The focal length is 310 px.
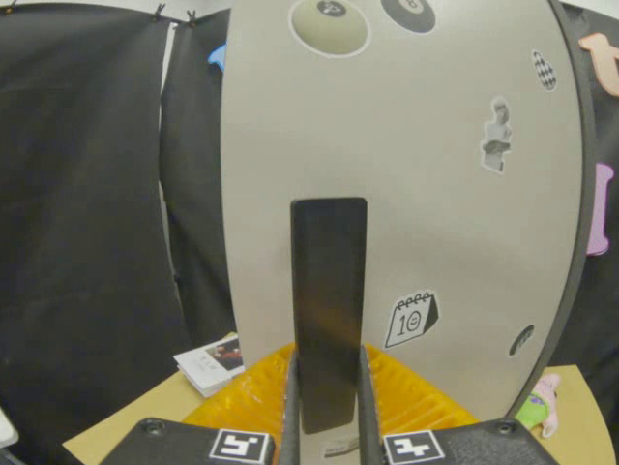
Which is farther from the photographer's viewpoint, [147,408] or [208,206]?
[208,206]

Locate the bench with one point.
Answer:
[590, 428]

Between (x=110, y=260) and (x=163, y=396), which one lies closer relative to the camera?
(x=163, y=396)

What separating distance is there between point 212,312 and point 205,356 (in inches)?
16.51

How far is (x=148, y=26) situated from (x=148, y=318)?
1280mm

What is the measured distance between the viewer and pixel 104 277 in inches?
34.79

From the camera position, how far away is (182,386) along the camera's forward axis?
70.0cm

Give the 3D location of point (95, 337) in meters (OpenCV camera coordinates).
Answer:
(-0.774, 0.431, 0.852)

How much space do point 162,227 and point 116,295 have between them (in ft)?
1.103

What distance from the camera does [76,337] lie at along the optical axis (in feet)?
2.624

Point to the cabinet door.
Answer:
[397, 167]

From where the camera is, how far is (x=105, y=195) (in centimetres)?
86.5

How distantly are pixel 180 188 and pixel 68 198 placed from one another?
1.347 feet

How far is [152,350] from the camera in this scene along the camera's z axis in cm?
101.5

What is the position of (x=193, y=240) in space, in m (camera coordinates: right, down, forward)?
(-0.400, 0.034, 1.026)

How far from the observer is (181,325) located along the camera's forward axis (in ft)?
3.670

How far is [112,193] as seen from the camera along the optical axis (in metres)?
0.882

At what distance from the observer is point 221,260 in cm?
100.9
